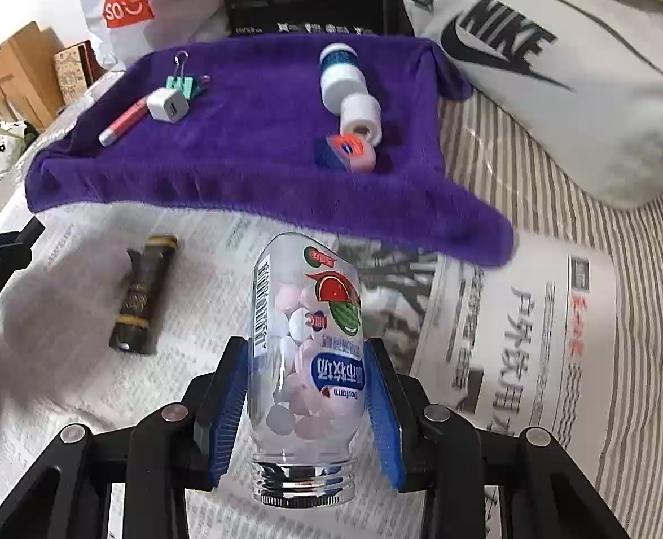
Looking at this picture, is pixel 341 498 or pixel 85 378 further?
pixel 85 378

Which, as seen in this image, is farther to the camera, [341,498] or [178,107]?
[178,107]

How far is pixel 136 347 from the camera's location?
0.544 feet

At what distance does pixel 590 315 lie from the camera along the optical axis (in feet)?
0.505

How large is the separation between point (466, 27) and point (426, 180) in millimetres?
187

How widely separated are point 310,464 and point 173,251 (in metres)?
0.163

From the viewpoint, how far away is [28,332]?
177mm

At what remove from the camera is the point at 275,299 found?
107mm

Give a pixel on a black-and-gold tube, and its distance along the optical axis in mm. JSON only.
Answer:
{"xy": [144, 296], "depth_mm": 179}

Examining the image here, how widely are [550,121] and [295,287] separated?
234 mm

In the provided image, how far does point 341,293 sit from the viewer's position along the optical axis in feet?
0.374

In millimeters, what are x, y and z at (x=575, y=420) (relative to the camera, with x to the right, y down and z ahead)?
(125, 77, 132)

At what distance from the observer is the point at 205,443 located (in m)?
0.068

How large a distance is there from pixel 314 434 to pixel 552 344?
13.7cm

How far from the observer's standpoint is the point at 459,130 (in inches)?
9.97

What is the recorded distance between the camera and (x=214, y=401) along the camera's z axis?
80 mm

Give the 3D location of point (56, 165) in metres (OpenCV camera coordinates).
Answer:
(-0.240, -0.090, 0.224)

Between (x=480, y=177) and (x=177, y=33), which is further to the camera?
(x=177, y=33)
